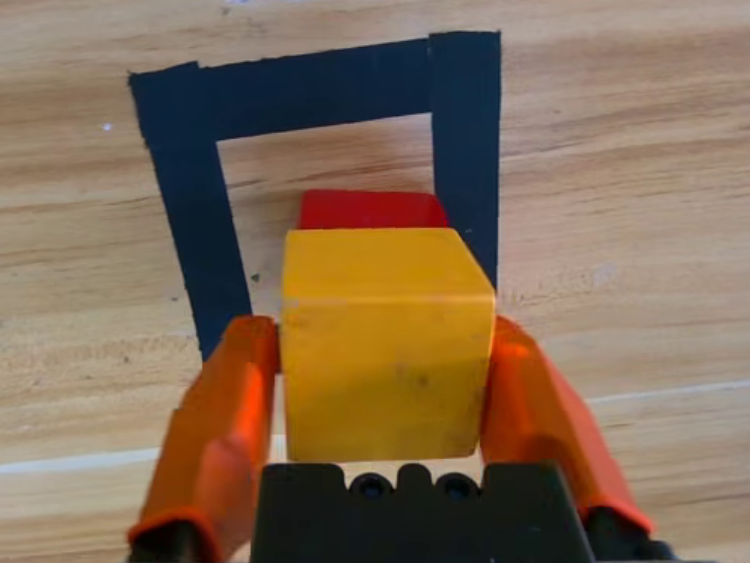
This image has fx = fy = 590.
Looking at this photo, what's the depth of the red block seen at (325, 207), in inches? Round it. It's about 7 inches away.
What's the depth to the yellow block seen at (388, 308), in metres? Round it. 0.12 metres or so.
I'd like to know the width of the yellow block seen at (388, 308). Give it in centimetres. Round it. Approximately 4 centimetres.
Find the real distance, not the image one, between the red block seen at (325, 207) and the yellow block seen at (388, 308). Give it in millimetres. Approximately 64 millimetres.
